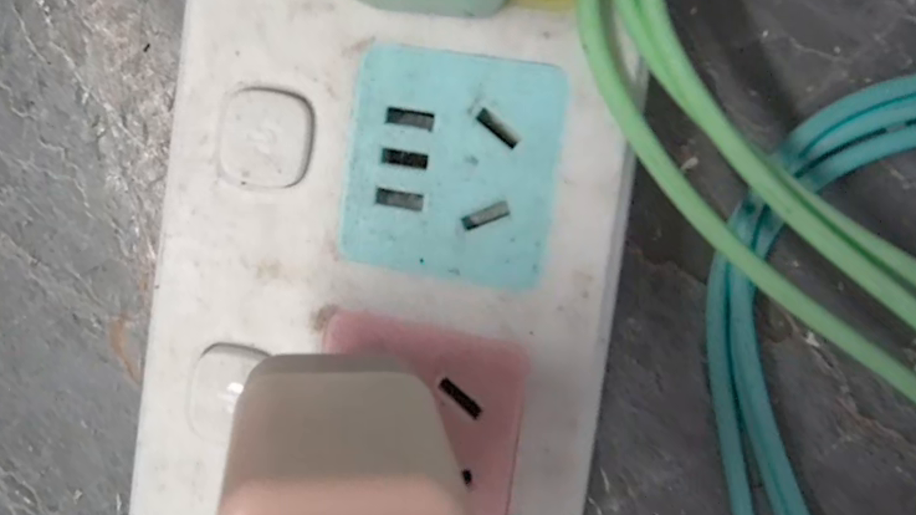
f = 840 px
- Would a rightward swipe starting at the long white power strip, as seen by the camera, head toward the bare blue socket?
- yes
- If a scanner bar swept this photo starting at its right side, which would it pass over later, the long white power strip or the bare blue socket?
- the long white power strip
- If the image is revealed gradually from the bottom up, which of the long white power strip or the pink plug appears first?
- the pink plug
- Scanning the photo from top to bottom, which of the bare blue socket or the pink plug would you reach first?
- the bare blue socket
